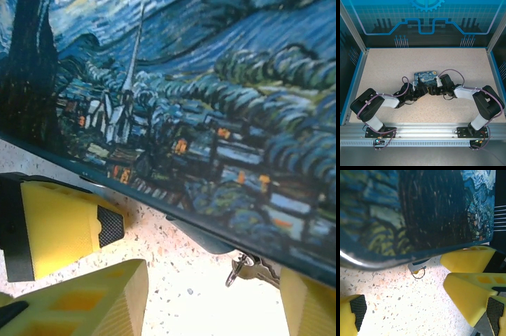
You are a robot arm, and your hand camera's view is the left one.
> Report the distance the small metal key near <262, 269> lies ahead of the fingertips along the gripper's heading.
21 mm.
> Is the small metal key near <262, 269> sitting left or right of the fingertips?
The answer is right.
